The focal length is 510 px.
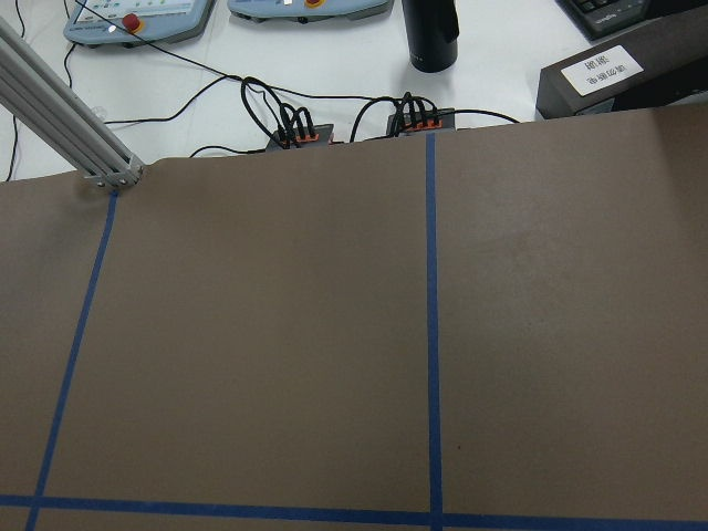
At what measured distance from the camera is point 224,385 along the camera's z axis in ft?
1.686

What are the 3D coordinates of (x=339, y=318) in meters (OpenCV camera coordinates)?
(-0.016, 0.055, 0.519)

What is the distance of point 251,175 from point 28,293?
308 millimetres

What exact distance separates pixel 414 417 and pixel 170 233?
35.7 cm

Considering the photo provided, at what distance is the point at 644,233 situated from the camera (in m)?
0.487

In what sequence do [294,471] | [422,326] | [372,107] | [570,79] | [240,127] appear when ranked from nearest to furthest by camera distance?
[294,471] < [422,326] < [570,79] < [372,107] < [240,127]

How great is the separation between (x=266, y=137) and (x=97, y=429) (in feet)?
1.523

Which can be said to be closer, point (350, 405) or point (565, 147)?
point (350, 405)

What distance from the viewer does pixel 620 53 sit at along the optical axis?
2.046 ft

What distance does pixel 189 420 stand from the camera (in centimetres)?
50.6

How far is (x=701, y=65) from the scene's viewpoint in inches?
23.89

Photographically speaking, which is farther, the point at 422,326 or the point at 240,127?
the point at 240,127

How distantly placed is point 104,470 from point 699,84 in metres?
0.810

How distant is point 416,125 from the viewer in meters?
0.680

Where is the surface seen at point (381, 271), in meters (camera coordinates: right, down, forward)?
(0.028, 0.008, 0.530)

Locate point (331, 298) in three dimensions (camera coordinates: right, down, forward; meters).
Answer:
(-0.024, 0.036, 0.529)

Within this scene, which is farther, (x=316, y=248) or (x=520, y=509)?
(x=316, y=248)

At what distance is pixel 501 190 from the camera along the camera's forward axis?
1.770ft

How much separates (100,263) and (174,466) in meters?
0.266

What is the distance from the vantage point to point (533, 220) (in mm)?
517

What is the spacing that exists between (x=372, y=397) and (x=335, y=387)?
0.037 m

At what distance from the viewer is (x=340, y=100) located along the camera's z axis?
0.781m

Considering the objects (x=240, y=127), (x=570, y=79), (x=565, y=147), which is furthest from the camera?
(x=240, y=127)
